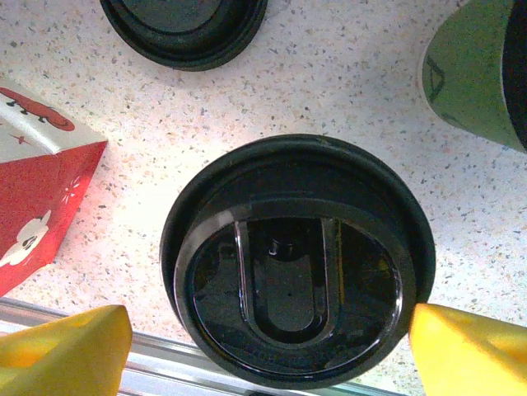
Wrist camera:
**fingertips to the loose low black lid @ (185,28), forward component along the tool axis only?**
11.1 cm

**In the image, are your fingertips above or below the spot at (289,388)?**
above

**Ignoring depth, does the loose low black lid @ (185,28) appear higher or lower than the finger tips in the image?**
higher

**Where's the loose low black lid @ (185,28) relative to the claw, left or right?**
left

